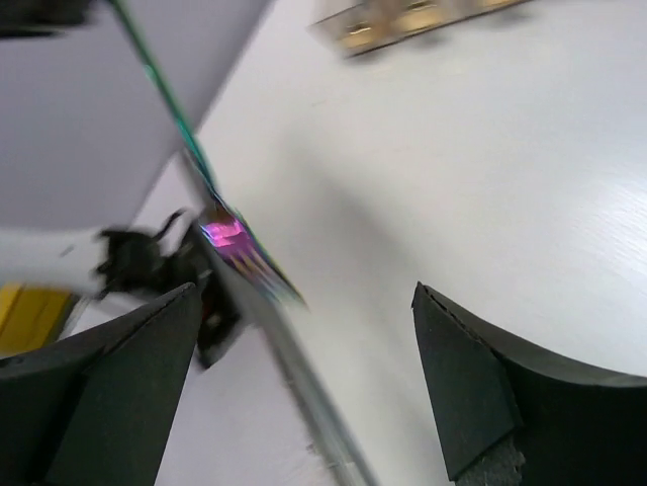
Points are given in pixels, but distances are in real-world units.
the point at 324,260 distance from the point at 391,435 - 7.3in
the point at 555,281 distance from the point at 344,201 - 8.7in
the point at 342,345 distance from the point at 36,239 - 14.1in
camera depth of the point at 344,201 - 17.1in
